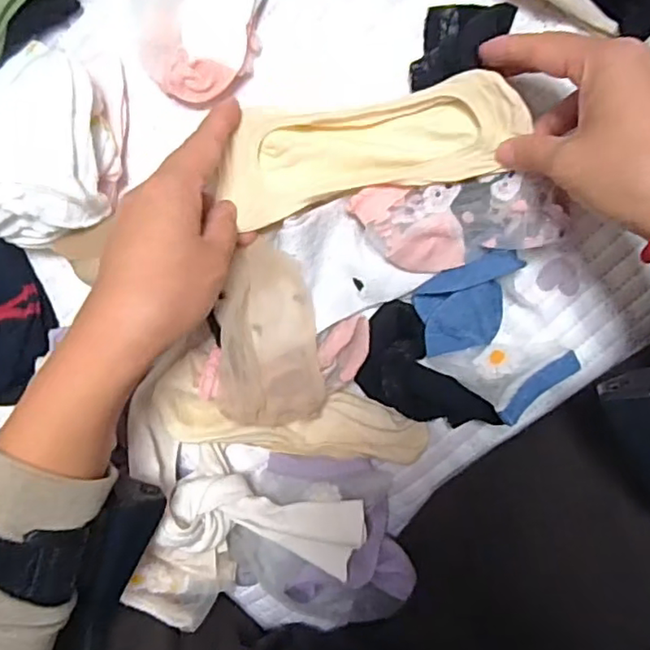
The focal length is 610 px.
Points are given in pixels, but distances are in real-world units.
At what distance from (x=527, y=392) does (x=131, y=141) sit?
0.297 m

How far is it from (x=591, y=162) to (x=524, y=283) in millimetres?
119

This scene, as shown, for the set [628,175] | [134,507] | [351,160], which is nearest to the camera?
[628,175]

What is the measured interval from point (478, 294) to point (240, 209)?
15.0cm

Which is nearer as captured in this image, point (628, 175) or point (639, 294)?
point (628, 175)

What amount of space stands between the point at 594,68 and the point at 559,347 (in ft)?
0.567

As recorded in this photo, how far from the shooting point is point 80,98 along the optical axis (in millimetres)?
349

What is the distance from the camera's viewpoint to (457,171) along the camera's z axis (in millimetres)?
346

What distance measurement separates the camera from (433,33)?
1.206 feet

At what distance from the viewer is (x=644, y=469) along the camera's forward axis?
303 millimetres

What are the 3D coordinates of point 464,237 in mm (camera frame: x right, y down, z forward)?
(82, -51, 356)

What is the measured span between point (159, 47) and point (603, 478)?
0.368m

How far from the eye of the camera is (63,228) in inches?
14.24

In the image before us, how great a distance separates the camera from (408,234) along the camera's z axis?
35.5 cm

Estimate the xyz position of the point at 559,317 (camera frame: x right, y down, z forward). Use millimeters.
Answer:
(147, -5, 382)

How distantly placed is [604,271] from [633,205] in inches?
4.76

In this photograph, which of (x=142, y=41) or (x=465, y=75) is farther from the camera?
(x=142, y=41)

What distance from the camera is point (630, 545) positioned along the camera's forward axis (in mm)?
332

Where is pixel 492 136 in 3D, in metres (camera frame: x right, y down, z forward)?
(0.093, -0.105, 0.338)

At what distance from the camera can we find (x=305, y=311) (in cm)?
36.9

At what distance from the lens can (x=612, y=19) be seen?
0.346 m

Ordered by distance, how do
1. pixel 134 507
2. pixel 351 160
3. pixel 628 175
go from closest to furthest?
pixel 628 175, pixel 134 507, pixel 351 160
